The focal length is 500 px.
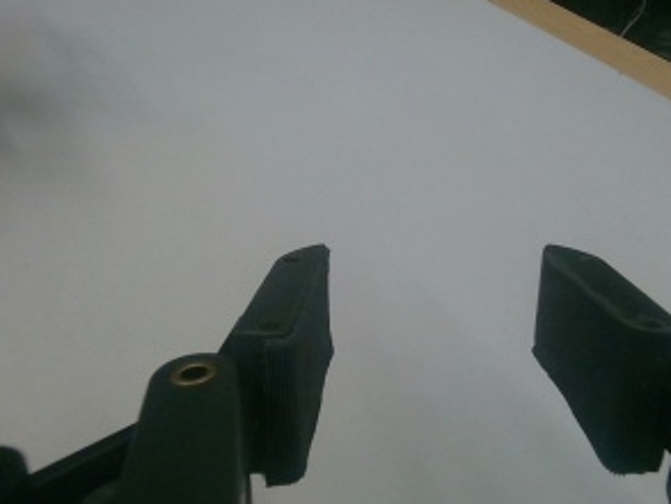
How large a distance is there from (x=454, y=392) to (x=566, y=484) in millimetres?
58

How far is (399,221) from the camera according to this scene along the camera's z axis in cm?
29.2

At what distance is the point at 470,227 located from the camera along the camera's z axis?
11.31 inches

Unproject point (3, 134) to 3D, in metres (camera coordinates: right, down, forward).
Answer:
(-0.213, -0.076, 0.340)

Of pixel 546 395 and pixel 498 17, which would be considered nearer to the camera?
pixel 546 395

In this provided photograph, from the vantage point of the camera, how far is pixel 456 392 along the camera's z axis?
222 mm

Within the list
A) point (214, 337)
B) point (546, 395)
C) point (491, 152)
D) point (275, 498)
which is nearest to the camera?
point (275, 498)

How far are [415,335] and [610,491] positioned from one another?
104 mm

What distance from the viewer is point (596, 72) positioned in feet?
1.312

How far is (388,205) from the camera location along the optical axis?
300 millimetres

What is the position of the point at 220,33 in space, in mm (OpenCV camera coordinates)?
(-97, -187, 434)

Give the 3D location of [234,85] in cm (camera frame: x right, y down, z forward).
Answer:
(-7.5, -12.5, 38.3)

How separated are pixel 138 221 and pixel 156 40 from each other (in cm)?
21.0

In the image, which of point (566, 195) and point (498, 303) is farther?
point (566, 195)

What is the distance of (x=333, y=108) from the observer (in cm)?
36.4

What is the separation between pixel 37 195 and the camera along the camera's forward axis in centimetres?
30.4

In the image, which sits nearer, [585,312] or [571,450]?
[585,312]

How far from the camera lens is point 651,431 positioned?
0.229 ft

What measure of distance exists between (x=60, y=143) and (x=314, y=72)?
0.187 metres

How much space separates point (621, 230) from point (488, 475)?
17.4 cm

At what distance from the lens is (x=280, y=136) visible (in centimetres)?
34.4

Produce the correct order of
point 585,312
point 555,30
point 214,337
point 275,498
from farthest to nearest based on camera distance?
point 555,30
point 214,337
point 275,498
point 585,312

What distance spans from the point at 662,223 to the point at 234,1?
1.351 ft
